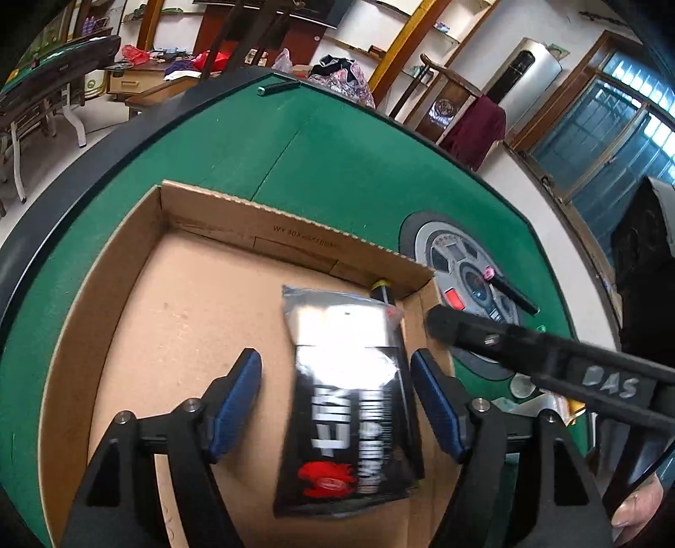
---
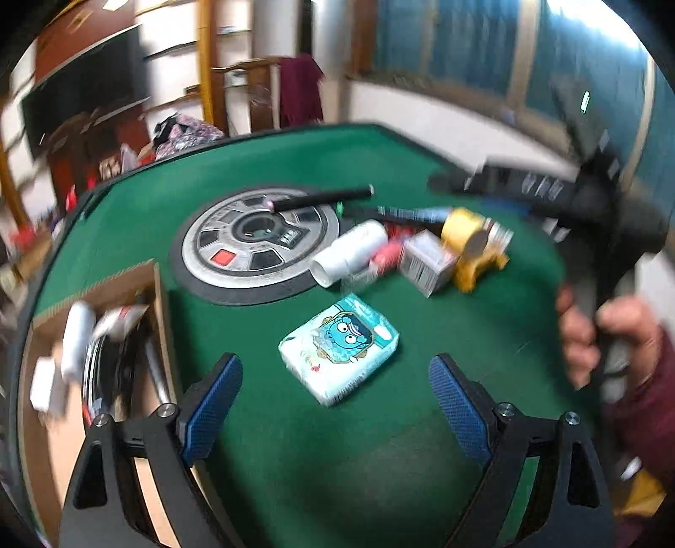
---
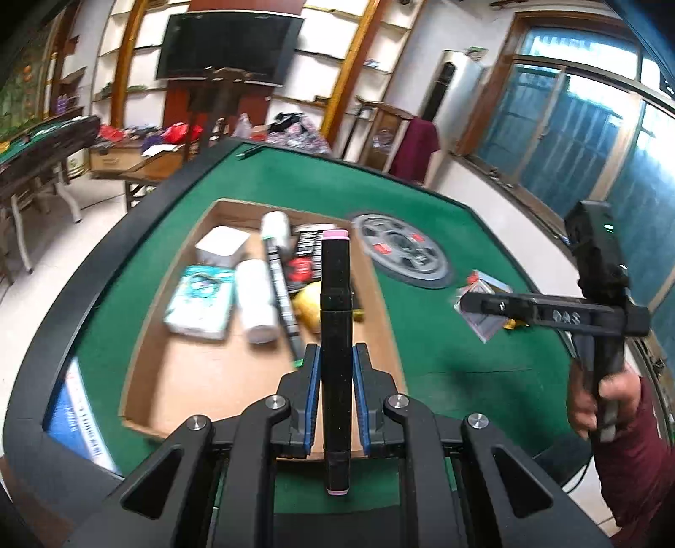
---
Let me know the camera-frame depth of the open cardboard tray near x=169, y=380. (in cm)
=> 16.1 cm
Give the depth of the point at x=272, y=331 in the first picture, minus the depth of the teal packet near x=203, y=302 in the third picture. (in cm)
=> -6.6 cm
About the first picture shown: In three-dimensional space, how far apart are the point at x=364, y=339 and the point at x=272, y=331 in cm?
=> 5.3 cm
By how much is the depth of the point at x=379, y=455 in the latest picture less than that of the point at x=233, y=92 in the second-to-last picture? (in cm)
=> 143.0 cm
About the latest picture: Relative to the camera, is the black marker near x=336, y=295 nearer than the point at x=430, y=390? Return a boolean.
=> True
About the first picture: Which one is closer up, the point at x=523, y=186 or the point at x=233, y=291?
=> The point at x=233, y=291
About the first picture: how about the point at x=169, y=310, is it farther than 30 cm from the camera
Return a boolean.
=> False
